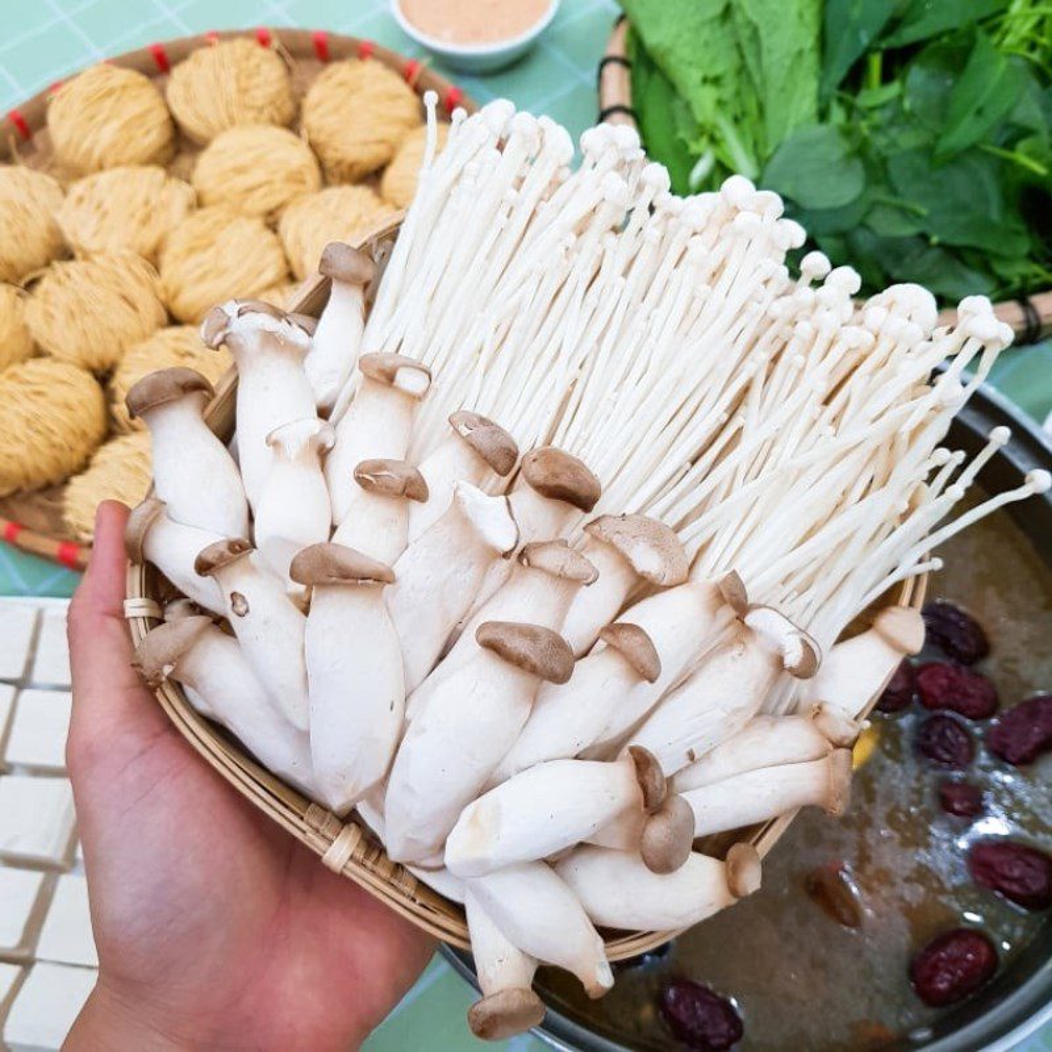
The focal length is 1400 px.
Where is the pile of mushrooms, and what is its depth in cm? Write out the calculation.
Pixel: (562, 538)
Endpoints: (312, 794), (818, 255)
Span in the image = √((818 − 312)² + (794 − 255)²) = 739 px
True span ≈ 21.1 cm
Depth = focal length × true span ÷ span in the image = 1400 × 21.1 ÷ 739 = 40.0 cm
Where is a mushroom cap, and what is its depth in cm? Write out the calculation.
Pixel: (337, 566)
Endpoints: (291, 563), (393, 571)
Span in the image = √((393 − 291)² + (571 − 563)²) = 102 px
True span ≈ 2.6 cm
Depth = focal length × true span ÷ span in the image = 1400 × 2.6 ÷ 102 = 35.7 cm
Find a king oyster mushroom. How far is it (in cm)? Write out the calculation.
Pixel: (350, 672)
Endpoints: (342, 546), (355, 801)
Span in the image = √((355 − 342)² + (801 − 546)²) = 255 px
True span ≈ 6.6 cm
Depth = focal length × true span ÷ span in the image = 1400 × 6.6 ÷ 255 = 36.2 cm
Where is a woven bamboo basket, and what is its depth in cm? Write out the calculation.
Pixel: (322, 823)
Endpoints: (151, 567), (612, 955)
Span in the image = √((612 − 151)² + (955 − 567)²) = 603 px
True span ≈ 16.9 cm
Depth = focal length × true span ÷ span in the image = 1400 × 16.9 ÷ 603 = 39.2 cm
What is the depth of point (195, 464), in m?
0.409
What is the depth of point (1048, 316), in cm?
59.3
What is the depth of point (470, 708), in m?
0.359
